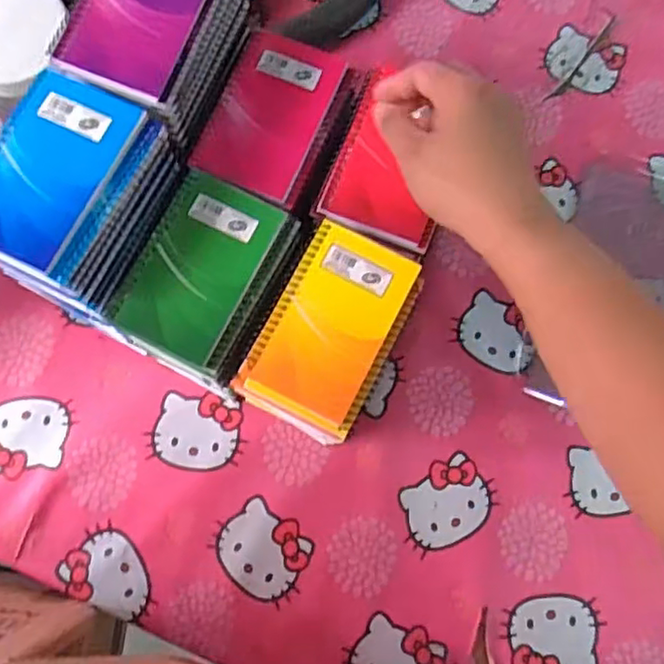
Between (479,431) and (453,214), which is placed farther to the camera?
(479,431)

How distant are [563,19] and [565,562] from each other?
554 mm

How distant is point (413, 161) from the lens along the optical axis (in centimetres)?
35.2

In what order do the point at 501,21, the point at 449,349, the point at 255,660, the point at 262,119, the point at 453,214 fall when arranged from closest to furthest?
the point at 453,214 < the point at 262,119 < the point at 255,660 < the point at 449,349 < the point at 501,21

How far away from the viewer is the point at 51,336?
23.83 inches

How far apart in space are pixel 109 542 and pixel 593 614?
0.44 metres

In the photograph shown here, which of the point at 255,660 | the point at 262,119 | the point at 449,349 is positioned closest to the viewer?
the point at 262,119

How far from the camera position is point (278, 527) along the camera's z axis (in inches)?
22.59

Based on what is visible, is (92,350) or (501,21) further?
(501,21)

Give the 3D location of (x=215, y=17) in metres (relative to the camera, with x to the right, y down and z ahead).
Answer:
(-0.086, -0.232, 0.468)

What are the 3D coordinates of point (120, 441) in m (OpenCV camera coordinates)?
(-0.196, 0.101, 0.586)

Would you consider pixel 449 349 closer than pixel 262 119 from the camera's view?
No

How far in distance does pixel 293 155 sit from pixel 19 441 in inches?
14.22

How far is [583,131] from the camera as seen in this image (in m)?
0.66

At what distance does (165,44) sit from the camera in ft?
1.46

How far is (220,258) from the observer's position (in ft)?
1.53

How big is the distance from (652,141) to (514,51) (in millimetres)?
171

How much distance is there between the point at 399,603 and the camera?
567 mm

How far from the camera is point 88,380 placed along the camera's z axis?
59.6cm

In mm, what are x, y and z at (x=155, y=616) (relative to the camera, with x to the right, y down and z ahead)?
(-155, 249, 555)

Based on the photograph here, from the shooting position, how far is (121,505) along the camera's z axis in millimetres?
574

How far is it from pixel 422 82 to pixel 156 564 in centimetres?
45.5

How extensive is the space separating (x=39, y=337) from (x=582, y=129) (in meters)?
0.59
